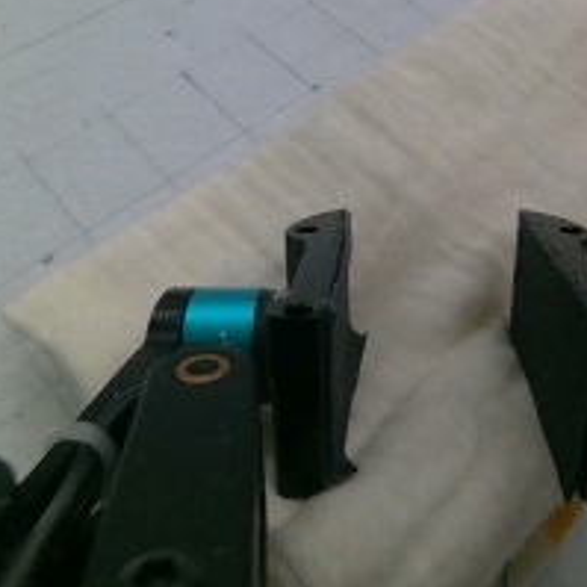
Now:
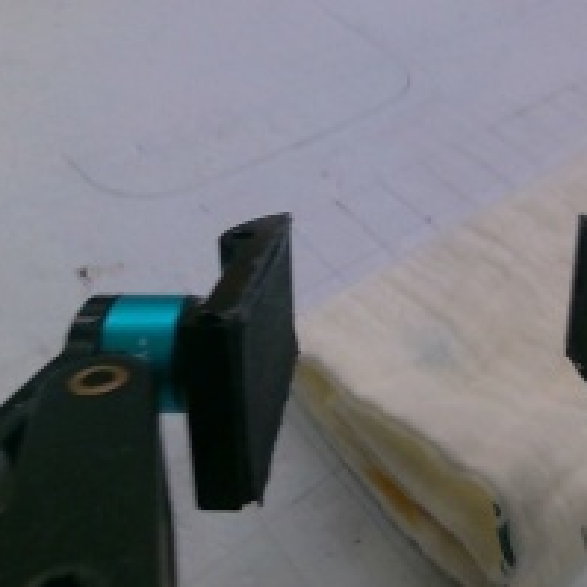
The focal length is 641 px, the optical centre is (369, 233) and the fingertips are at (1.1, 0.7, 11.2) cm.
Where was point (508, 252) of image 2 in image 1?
[399, 152]
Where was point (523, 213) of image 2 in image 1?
[430, 75]
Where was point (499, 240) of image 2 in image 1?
[387, 129]
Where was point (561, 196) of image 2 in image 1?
[492, 38]
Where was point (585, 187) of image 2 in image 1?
[529, 19]
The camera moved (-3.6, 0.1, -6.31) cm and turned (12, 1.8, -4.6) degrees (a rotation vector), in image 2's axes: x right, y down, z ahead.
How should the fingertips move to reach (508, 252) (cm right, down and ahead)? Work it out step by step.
Same point in image 1: (399, 152)
Lens distortion: small
Without the rotation = (399, 152) rotated by (-12, -1.8, 4.6) degrees = (380, 289)
Shift in x = 380 − 508 = -128 px
Pixels from centre = 380 − 369 = 11 px
Depth = (focal length × move right − pixels from centre × move ahead) / shift = (641 × (-3.6) − 11 × (-6.31)) / (-128) = (-2307.6 − (-69.41)) / (-128) = -2238.19 / (-128) = 17.5 cm
Right of the camera = (x − centre x) × depth / focal length = (508 − 369) × 17.5 / 641 = 3.8 cm
Down from the camera = (y − centre y) × depth / focal length = (252 − 233) × 17.5 / 641 = 0.5 cm
Offset = (right, down, depth) − fingertips = (3.8, 0.5, 17.5) − (1.1, 0.7, 11.2) = (2.7, -0.2, 6.3) cm
Between the fingers? no
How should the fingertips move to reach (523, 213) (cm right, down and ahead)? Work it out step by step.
Same point in image 1: (430, 75)
Lens distortion: small
Without the rotation = (430, 75) rotated by (-12, -1.8, 4.6) degrees = (415, 217)
Shift in x = 415 − 523 = -108 px
Pixels from centre = 415 − 369 = 46 px
Depth = (focal length × move right − pixels from centre × move ahead) / shift = (641 × (-3.6) − 46 × (-6.31)) / (-108) = (-2307.6 − (-290.26)) / (-108) = -2017.34 / (-108) = 18.7 cm
Right of the camera = (x − centre x) × depth / focal length = (523 − 369) × 18.7 / 641 = 4.5 cm
Down from the camera = (y − centre y) × depth / focal length = (213 − 233) × 18.7 / 641 = -0.6 cm
Offset = (right, down, depth) − fingertips = (4.5, -0.6, 18.7) − (1.1, 0.7, 11.2) = (3.4, -1.3, 7.5) cm
Between the fingers? no
